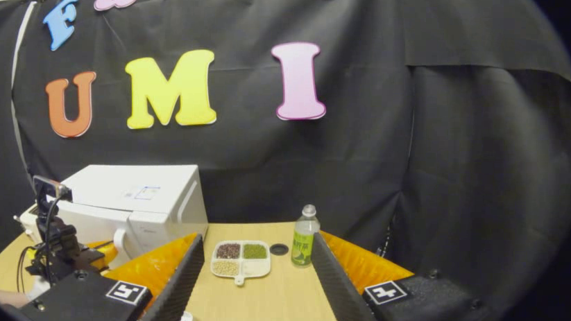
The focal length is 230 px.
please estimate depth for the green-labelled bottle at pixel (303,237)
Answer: About 46.9 centimeters
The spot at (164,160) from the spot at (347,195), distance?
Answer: About 72.0 centimeters
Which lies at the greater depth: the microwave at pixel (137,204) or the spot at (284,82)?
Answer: The spot at (284,82)
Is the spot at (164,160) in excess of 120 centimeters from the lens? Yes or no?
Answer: No
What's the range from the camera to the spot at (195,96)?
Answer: About 69.5 centimeters
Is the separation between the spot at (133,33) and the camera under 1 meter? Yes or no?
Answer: Yes
